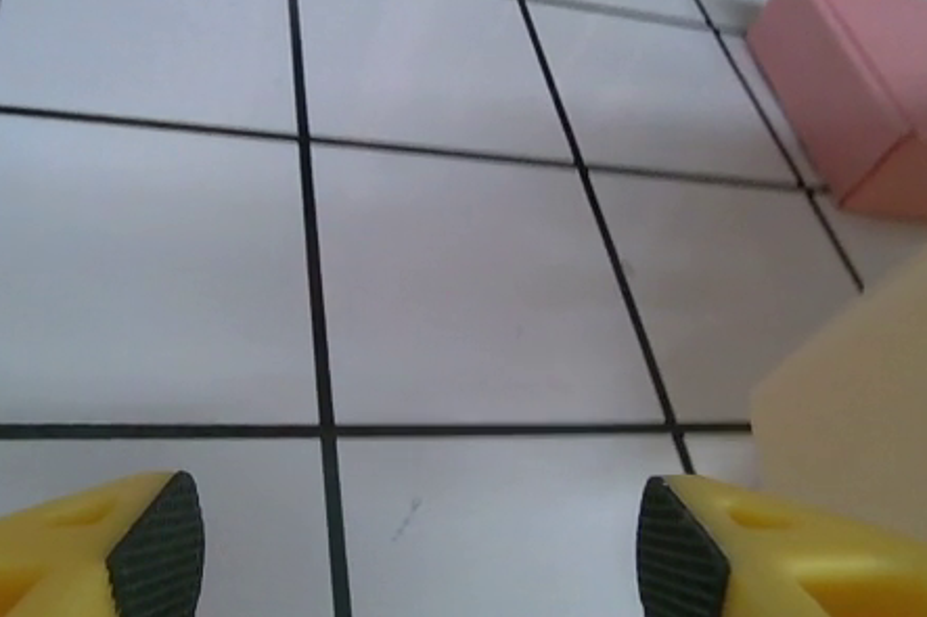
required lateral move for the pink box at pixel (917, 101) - Right
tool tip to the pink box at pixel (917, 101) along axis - 22.7 cm
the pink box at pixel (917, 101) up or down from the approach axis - Down
